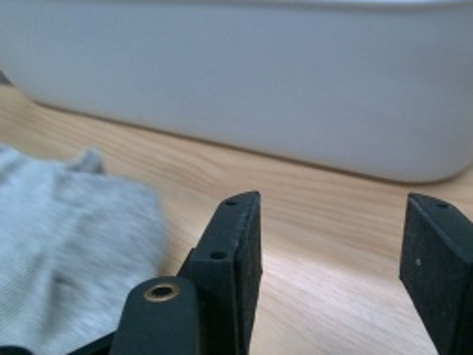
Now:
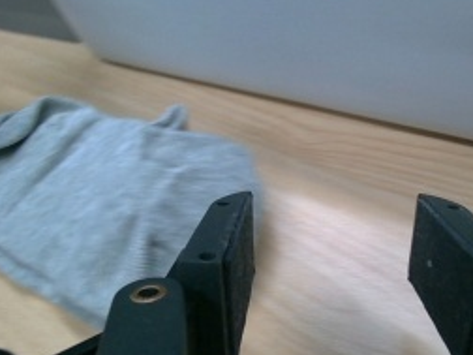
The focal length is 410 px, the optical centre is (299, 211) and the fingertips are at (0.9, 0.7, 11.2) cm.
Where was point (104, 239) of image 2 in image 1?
[13, 277]
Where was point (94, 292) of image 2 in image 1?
[0, 329]
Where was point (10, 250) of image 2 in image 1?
out of view
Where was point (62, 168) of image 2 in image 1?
out of view
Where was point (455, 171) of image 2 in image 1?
[348, 202]
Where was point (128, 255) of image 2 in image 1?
[33, 292]
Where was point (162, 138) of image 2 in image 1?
[71, 180]
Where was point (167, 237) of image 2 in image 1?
[73, 274]
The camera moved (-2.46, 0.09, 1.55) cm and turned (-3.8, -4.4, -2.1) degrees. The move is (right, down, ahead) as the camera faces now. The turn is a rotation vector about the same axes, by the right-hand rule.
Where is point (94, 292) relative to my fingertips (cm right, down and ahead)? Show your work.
Same point in image 1: (0, 329)
Lens distortion: small
Without the rotation = (0, 329) rotated by (3.8, 4.4, 2.1) degrees = (46, 285)
Parallax in x = 46 - 94 = -48 px
Pixels from centre = 46 - 299 = -253 px
Depth = (focal length * move right - pixels from centre * move ahead) / parallax = (410 * (-2.46) - (-253) * 1.55) / (-48) = (-1008.6 - (-392.15)) / (-48) = -616.45 / (-48) = 12.8 cm
Right of the camera = (x - centre x) * depth / focal length = (94 - 299) * 12.8 / 410 = -6.4 cm
Down from the camera = (y - centre y) * depth / focal length = (292 - 211) * 12.8 / 410 = 2.5 cm
Offset = (right, down, depth) - fingertips = (-6.4, 2.5, 12.8) - (0.9, 0.7, 11.2) = (-7.3, 1.8, 1.6) cm
Between the fingers? no
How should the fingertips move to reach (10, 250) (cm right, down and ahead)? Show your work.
Same point in image 1: out of view, so can't triangulate
Depth by eye ≈ 16.1 cm
Right of the camera ≈ -11.5 cm
Down from the camera ≈ 1.5 cm
Offset = (right, down, depth) - fingertips = (-11.5, 1.5, 16.1) - (0.9, 0.7, 11.2) = (-12.4, 0.8, 4.9) cm
Between the fingers? no
